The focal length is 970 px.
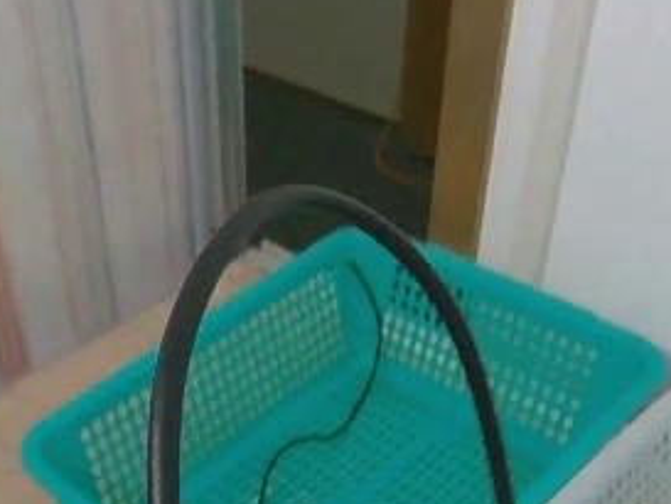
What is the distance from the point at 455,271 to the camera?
73.9 cm

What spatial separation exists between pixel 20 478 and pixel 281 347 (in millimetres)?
218

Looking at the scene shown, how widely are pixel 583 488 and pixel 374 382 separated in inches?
9.70

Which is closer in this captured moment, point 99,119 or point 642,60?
point 642,60

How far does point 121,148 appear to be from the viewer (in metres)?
0.857

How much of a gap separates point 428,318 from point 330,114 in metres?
2.331

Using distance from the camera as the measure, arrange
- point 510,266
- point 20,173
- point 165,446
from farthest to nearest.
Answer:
point 510,266
point 20,173
point 165,446

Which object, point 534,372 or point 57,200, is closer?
point 534,372

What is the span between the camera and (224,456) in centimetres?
69.4

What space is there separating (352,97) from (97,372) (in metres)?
2.223

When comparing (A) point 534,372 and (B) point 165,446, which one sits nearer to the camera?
(B) point 165,446

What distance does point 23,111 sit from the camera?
765 millimetres

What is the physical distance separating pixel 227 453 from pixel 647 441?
0.922 feet

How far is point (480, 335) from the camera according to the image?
2.425 ft

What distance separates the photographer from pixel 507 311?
0.718 m

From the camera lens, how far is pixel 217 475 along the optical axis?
2.234 feet

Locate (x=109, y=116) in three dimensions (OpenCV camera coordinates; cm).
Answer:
(-19.5, -11.7, 83.4)

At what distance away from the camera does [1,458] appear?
69.4cm

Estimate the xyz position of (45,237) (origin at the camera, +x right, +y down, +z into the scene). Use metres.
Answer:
(-0.253, -0.014, 0.827)

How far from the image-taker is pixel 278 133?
2.955 metres

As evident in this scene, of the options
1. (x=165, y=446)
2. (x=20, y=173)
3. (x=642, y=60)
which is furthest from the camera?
(x=20, y=173)

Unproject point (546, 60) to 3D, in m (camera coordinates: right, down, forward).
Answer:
(0.151, -0.138, 0.768)

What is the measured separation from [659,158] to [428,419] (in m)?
0.243
